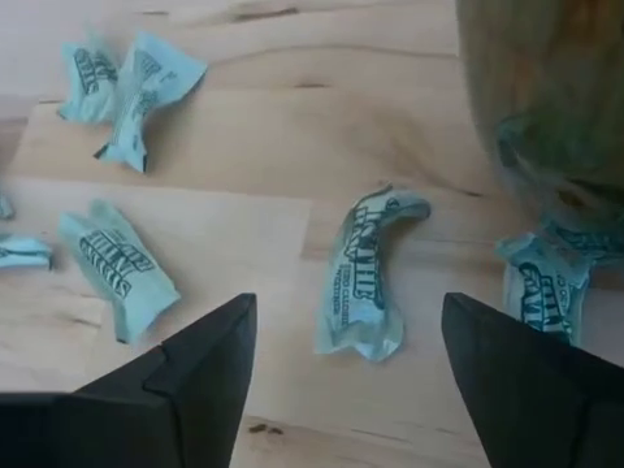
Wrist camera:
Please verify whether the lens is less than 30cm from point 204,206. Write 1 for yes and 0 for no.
1
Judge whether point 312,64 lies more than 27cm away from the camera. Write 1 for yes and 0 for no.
0
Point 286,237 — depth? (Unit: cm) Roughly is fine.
14cm or so.
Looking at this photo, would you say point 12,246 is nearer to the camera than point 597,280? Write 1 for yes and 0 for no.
0
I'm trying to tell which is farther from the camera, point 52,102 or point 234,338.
Point 52,102 sits farther back.
